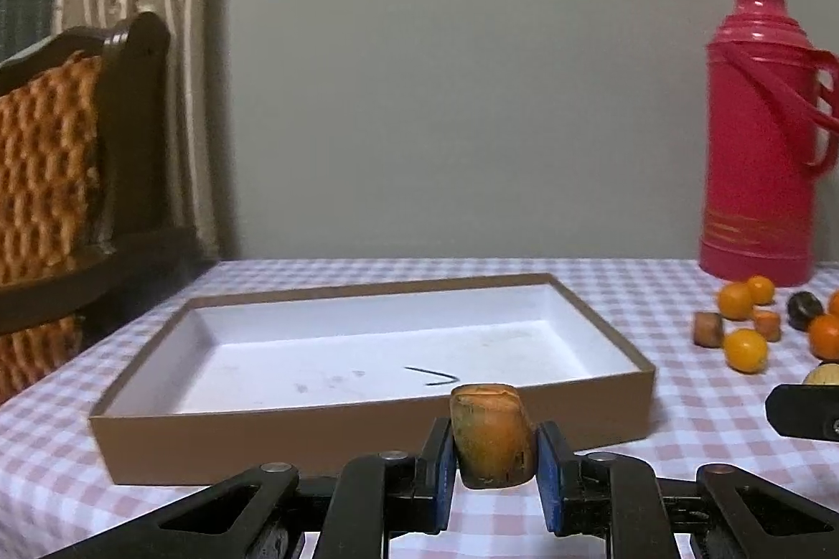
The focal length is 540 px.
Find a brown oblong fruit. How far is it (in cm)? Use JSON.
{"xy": [494, 437], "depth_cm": 13.6}
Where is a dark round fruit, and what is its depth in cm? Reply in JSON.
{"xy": [805, 304], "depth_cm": 44.4}
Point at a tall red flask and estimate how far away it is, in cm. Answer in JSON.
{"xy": [766, 87], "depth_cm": 50.5}
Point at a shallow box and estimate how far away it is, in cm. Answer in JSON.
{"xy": [315, 379], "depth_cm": 37.9}
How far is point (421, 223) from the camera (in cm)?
75.4
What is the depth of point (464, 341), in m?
0.444
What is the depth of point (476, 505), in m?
0.255
